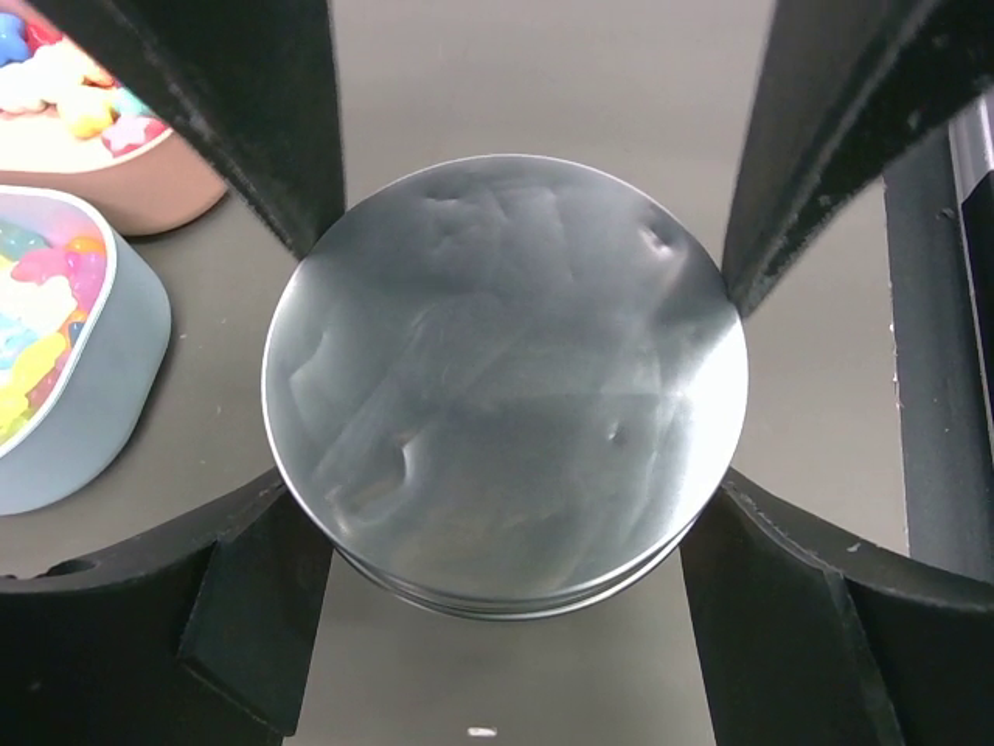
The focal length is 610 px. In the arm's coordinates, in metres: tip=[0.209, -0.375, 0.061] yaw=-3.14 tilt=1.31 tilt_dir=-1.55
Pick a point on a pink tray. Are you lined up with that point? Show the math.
Pink tray: at (149, 190)
Where the gripper would land, going straight down: (508, 452)
Gap right in the image ~ -0.134 m
Gap up in the image ~ 0.107 m
Image right, in the arm's axes = (cos(yaw), sin(yaw)) = (cos(-3.14), sin(-3.14)) = (-1.000, -0.002)
Image up, in the arm's axes = (-sin(yaw), cos(yaw)) = (0.002, -1.000)
Move = gap right * image right + gap up * image up = -0.134 * (-1.000, -0.002) + 0.107 * (0.002, -1.000) = (0.134, -0.107) m
Goal = tip + move = (0.209, -0.375) + (0.134, -0.107) = (0.343, -0.482) m
Length of the move = sqrt(0.134**2 + (-0.107)**2) = 0.171 m
Lined up (within 0.02 m)? 0.171 >= 0.02, so no
